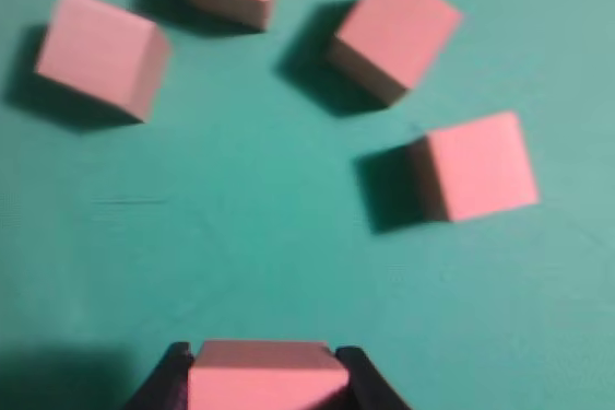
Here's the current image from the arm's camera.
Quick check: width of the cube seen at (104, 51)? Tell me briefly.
About 4 centimeters, judging by the image.

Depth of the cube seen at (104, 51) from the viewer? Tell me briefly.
Estimated at 17 centimeters.

